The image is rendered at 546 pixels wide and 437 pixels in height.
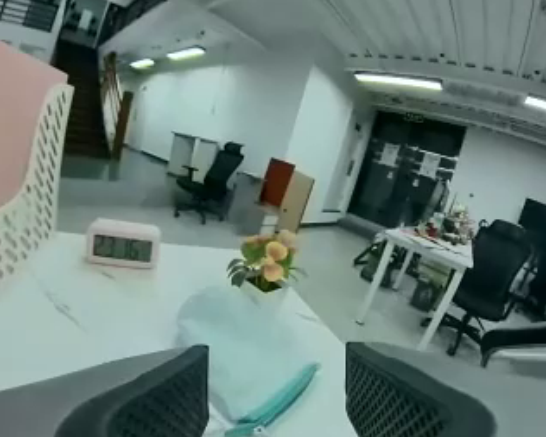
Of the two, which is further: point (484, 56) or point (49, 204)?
point (484, 56)

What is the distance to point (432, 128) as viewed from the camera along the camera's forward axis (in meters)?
4.090

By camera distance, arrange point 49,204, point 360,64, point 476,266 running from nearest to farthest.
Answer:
point 49,204, point 476,266, point 360,64

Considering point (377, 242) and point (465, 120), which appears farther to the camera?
point (465, 120)

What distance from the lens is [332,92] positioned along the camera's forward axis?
3578 mm

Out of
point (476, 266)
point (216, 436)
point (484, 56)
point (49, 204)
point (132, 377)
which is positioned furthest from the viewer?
point (484, 56)

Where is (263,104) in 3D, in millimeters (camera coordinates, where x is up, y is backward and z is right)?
(1628, -3536, -137)

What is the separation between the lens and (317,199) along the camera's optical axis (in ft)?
13.763

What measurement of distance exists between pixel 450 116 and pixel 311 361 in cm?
478.0

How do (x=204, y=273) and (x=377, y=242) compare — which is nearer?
(x=204, y=273)

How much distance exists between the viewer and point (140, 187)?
3.589 meters

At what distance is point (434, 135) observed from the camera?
407.2 cm

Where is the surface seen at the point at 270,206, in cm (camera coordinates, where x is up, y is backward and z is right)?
(15.5, -331.9, -3.3)

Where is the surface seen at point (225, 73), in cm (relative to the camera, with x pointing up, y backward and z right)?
(240.4, -395.5, -78.9)

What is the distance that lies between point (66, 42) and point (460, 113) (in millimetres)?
6854

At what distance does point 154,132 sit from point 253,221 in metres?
3.251

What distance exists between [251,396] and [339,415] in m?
0.112

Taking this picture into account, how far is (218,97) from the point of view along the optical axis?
4027mm

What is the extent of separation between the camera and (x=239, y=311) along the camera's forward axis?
1.115 feet

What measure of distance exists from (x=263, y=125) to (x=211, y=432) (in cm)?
365.8

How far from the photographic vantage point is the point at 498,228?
6.051 feet

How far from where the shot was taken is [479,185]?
3563 mm

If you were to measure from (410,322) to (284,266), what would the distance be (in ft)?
7.340
